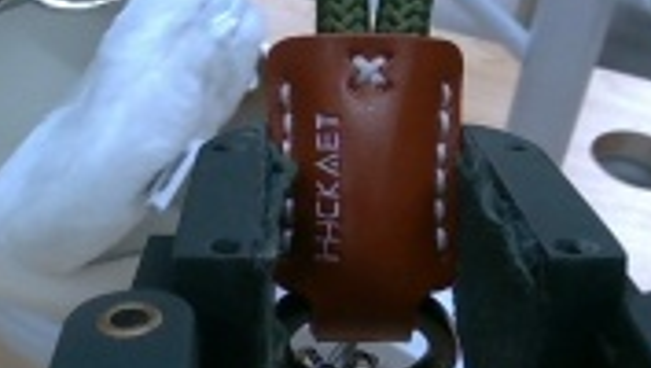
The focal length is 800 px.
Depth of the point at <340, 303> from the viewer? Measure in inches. 3.7 in.
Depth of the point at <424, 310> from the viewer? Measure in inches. 3.8 in.
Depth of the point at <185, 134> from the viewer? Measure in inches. 8.8 in.
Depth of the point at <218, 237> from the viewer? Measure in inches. 3.1 in.
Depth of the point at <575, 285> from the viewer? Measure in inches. 3.0 in.
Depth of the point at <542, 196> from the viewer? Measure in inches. 3.4 in.
